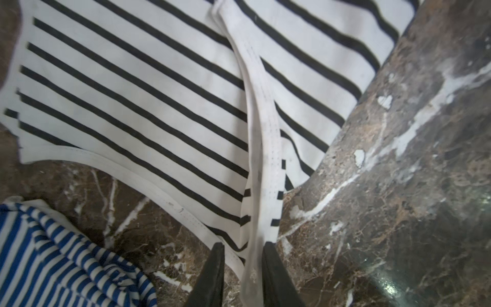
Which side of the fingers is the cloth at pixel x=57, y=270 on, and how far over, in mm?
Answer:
Roughly 149 millimeters left for the cloth at pixel x=57, y=270.
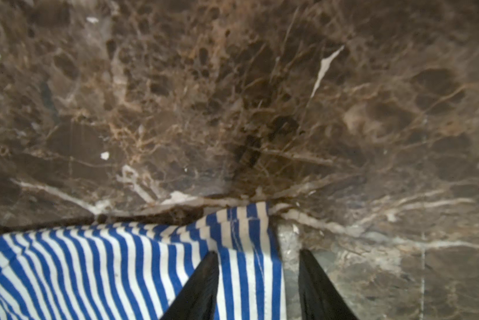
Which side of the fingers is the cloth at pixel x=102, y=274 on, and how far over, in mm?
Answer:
Roughly 90 millimeters left for the cloth at pixel x=102, y=274.
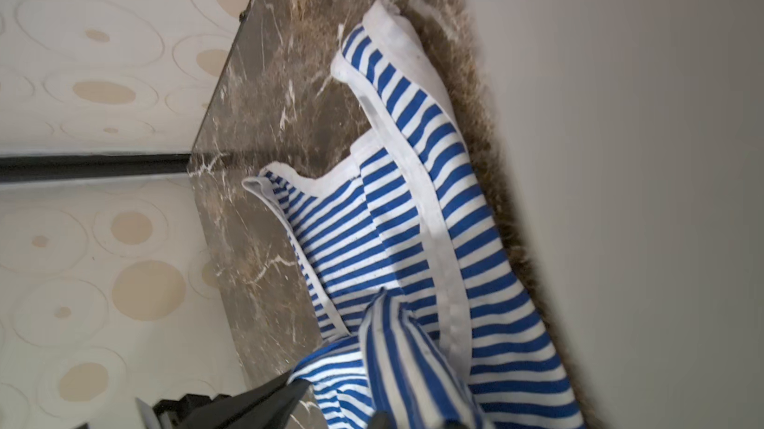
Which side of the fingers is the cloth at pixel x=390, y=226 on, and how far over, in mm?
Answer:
Roughly 16 millimeters left for the cloth at pixel x=390, y=226.
